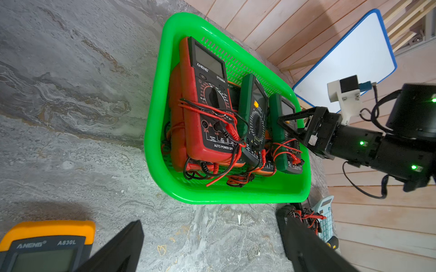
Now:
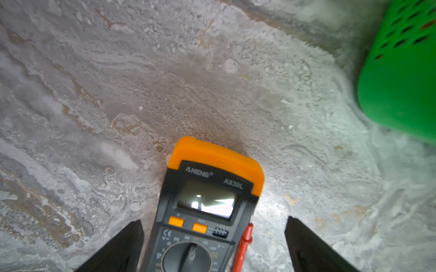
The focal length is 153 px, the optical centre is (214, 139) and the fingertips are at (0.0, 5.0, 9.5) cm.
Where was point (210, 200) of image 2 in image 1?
[45, 263]
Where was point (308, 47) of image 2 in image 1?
[123, 146]
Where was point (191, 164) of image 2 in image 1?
[23, 241]
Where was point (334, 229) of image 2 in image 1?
[174, 248]
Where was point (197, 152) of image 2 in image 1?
[29, 231]
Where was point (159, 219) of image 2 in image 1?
out of view
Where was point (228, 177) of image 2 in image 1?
[61, 239]
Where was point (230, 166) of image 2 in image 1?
[61, 231]
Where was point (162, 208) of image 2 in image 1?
out of view
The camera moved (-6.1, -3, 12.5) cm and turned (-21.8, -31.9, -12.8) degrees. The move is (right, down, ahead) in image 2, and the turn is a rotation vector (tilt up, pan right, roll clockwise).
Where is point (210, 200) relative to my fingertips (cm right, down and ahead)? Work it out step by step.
Same point in image 1: (45, 263)
Lens distortion: small, but non-square pixels can throw off triangulation
Depth by eye ~ 10.5 cm
Right of the camera ~ -0.2 cm
Down from the camera ~ 3.9 cm
Offset = (right, down, depth) - fingertips = (-0.2, 3.9, 10.5) - (0.0, 5.0, 9.5) = (-0.2, -1.1, 1.0) cm
Between the fingers? maybe
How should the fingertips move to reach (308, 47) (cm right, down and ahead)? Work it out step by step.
Same point in image 1: (123, 146)
Lens distortion: small
Corrected for the turn = (123, 146) rotated by (21.8, 31.9, 12.8) degrees = (222, 78)
Shift in x = 222 - 308 = -86 px
Pixels from centre = 222 - 214 = 8 px
Depth = (focal length * move right - pixels from centre * move ahead) / shift = (153 * (-6.1) - 8 * 12.5) / (-86) = (-933.3 - 100) / (-86) = -1033.3 / (-86) = 12.0 cm
Right of the camera ~ 7.5 cm
Down from the camera ~ -6.8 cm
Offset = (right, down, depth) - fingertips = (7.5, -6.8, 12.0) - (0.0, 5.0, 9.5) = (7.5, -11.8, 2.5) cm
Between the fingers? no
